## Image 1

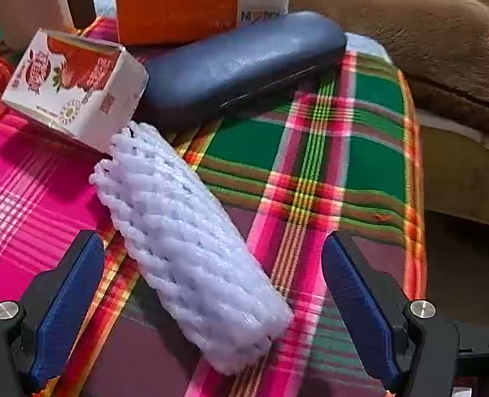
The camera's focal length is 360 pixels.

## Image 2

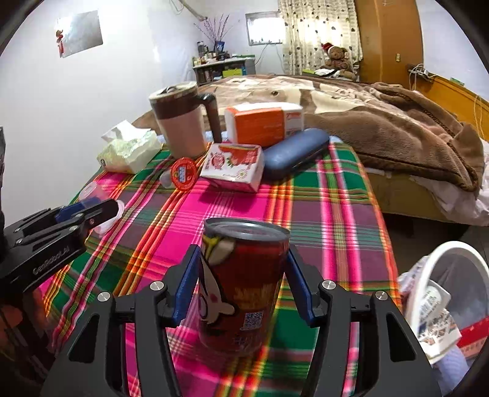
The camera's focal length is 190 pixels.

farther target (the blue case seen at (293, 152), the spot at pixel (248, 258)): The blue case seen at (293, 152)
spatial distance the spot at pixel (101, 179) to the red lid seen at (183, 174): 9.8 inches
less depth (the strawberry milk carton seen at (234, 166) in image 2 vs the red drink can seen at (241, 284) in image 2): The red drink can
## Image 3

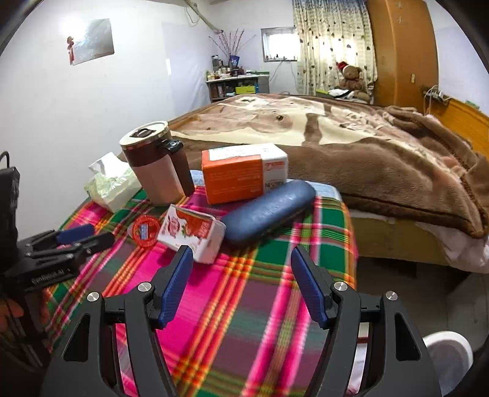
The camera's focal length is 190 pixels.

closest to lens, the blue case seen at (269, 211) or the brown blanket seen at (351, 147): The blue case
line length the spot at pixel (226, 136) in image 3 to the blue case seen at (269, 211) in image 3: 22.2 inches
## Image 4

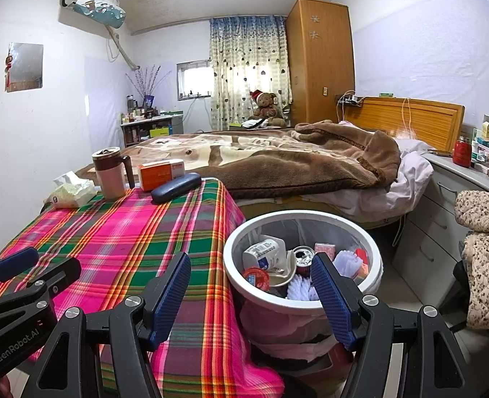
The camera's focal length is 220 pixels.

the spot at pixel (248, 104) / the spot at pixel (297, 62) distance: 34.3 inches
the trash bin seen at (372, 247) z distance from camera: 11.7 inches
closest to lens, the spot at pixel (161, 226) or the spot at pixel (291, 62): The spot at pixel (161, 226)
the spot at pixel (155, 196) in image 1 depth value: 5.2 inches
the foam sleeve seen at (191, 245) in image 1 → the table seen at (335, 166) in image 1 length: 3.8 inches
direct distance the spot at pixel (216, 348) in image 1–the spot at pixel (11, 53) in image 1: 11.3 inches
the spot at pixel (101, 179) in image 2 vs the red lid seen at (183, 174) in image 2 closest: The red lid seen at (183, 174) in image 2
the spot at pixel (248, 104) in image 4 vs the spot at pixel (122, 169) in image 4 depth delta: 84.3 inches
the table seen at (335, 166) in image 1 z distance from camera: 7.4 inches
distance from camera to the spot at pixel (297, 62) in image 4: 81.0 inches
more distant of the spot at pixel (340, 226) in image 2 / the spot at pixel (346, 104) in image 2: The spot at pixel (346, 104) in image 2
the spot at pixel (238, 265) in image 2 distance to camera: 3.4 inches
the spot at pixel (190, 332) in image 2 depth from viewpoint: 5.0 inches
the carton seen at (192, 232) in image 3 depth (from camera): 8.1 inches
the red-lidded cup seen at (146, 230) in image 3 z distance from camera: 9.3 inches
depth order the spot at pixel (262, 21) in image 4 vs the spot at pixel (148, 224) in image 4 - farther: The spot at pixel (262, 21) in image 4
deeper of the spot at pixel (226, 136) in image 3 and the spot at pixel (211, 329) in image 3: The spot at pixel (226, 136) in image 3
